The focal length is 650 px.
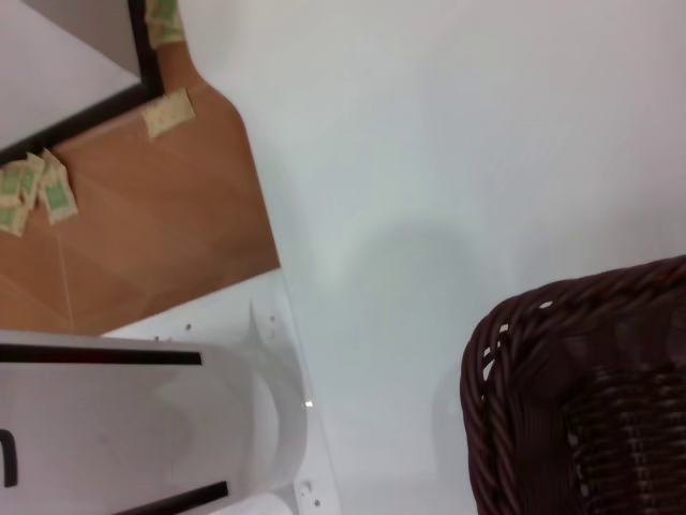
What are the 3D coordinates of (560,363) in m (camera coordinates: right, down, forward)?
(0.085, 0.042, 0.266)

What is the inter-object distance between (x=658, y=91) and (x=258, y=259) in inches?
38.61

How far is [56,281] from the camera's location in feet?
4.571

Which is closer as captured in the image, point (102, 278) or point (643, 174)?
point (643, 174)

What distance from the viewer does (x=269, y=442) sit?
777 millimetres

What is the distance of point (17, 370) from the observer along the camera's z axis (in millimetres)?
495

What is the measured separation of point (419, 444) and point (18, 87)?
1232 mm

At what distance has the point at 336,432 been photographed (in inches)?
13.49

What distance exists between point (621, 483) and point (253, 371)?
55.8 cm

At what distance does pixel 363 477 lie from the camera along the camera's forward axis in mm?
334

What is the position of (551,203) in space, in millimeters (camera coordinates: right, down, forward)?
(100, -28, 325)

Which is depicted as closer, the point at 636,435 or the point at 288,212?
the point at 636,435

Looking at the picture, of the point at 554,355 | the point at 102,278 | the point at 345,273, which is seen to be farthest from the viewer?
the point at 102,278

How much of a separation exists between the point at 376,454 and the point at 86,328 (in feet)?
3.794

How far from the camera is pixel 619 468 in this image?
0.293 m

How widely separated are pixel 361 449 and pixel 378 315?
0.069m

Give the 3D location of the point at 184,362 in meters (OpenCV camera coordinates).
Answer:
(-0.174, 0.108, 0.685)

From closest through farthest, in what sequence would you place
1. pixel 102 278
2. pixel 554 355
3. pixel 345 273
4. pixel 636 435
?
pixel 554 355 < pixel 636 435 < pixel 345 273 < pixel 102 278

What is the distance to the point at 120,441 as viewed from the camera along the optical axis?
0.568 metres

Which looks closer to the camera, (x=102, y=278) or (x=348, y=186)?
(x=348, y=186)

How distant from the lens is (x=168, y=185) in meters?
1.335

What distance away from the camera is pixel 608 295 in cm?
22.1

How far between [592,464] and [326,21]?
0.916 ft
